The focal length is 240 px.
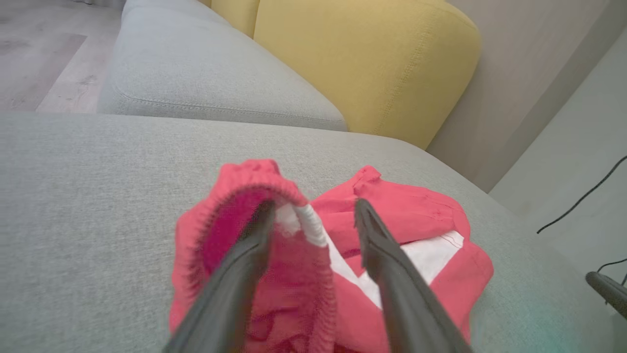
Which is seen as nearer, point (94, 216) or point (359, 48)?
point (94, 216)

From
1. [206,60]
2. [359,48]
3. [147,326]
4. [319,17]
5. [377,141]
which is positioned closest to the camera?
[147,326]

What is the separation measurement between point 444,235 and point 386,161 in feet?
0.710

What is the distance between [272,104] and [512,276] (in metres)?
0.526

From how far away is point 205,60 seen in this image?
58.1cm

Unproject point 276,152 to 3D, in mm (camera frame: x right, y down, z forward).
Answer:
(-48, -45, 300)

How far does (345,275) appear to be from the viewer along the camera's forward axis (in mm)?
135

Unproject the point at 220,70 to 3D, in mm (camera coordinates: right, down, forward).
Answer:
(-222, -281, 561)

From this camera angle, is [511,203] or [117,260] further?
[511,203]

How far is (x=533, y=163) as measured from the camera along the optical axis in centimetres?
81.0

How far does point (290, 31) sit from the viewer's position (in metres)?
1.018

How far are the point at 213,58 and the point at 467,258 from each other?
2.312ft

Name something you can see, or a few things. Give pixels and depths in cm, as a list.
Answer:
- yellow backrest (367, 63): 67.0 cm

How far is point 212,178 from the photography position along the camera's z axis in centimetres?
21.9

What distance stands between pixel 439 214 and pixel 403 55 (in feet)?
1.673

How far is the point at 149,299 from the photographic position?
12.7cm

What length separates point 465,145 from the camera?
0.746m

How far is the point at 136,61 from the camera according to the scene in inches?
19.07
